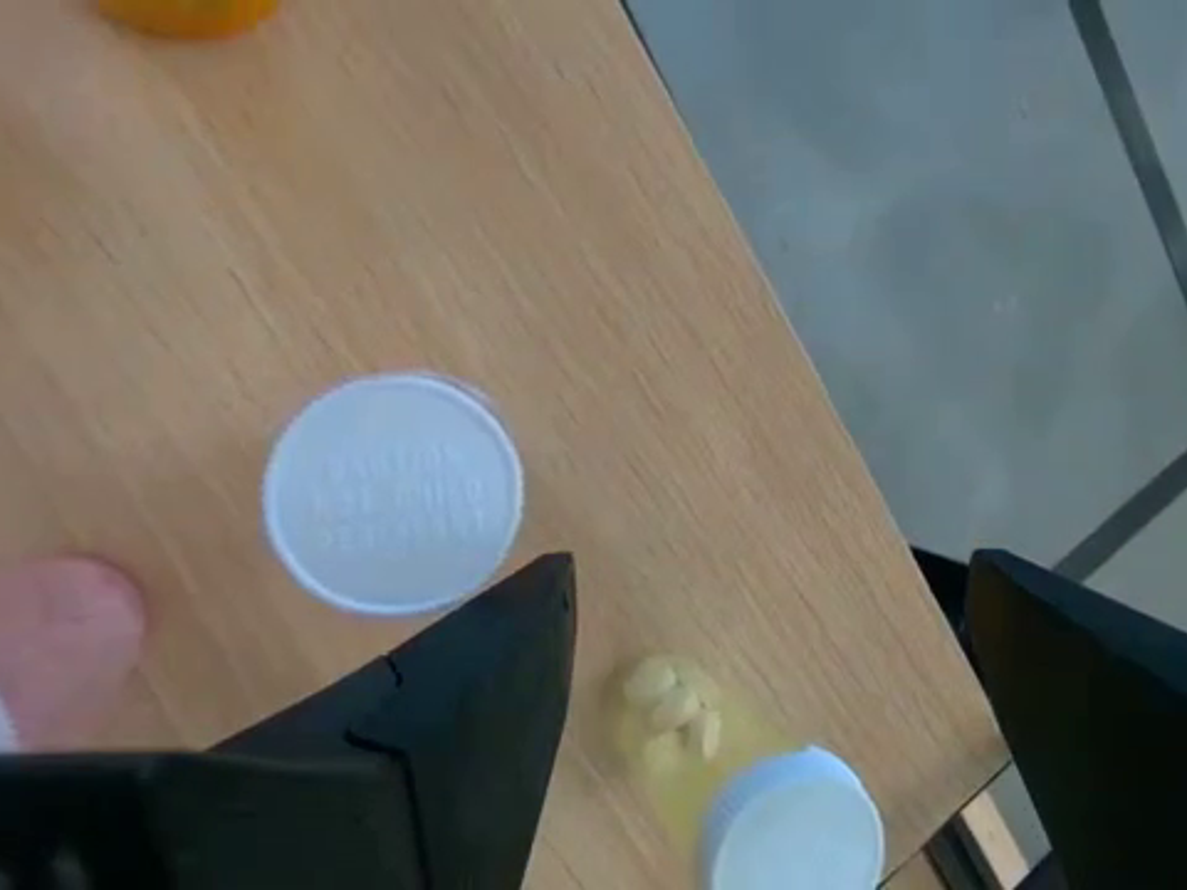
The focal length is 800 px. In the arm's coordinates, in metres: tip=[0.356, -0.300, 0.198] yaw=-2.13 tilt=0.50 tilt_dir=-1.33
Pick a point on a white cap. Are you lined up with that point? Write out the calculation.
White cap: pixel (391, 478)
Where the gripper would land: (662, 539)
Gap right in the picture ≈ -0.050 m
Gap up in the picture ≈ 0.015 m
Picture right, in the arm's axes = (cos(yaw), sin(yaw)) = (cos(-2.13), sin(-2.13)) = (-0.531, -0.848)
Picture up, in the arm's axes = (-sin(yaw), cos(yaw)) = (0.848, -0.531)
Move = gap right × picture right + gap up × picture up = -0.050 × (-0.531, -0.848) + 0.015 × (0.848, -0.531) = (0.039, 0.034) m
Target = tip + move = (0.356, -0.300) + (0.039, 0.034) = (0.395, -0.266) m
Distance to move = √(0.039² + 0.034²) = 0.052 m
Lined up (within 0.02 m)? 0.052 ≥ 0.02, so no
